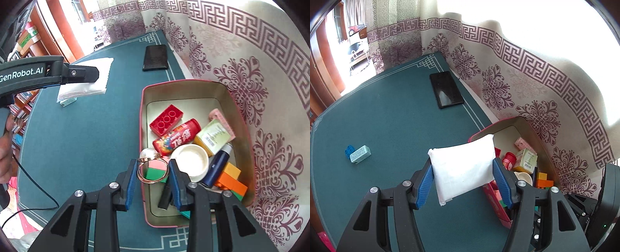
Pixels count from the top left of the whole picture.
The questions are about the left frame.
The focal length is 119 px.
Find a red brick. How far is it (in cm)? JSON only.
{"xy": [167, 120], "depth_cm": 22.7}
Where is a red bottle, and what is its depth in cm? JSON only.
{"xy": [176, 135], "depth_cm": 19.9}
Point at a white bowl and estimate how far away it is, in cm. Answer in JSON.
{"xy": [191, 161], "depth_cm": 16.5}
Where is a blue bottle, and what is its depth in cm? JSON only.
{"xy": [217, 167], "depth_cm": 17.2}
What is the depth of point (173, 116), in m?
0.222
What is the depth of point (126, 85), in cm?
30.9
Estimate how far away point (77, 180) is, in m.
0.222
